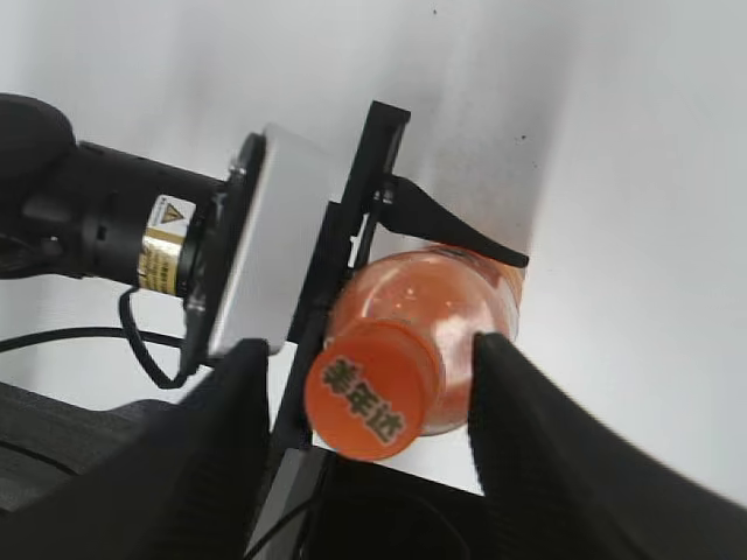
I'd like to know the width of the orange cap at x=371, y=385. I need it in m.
0.032 m.

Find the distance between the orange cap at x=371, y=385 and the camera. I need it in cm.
13.0 cm.

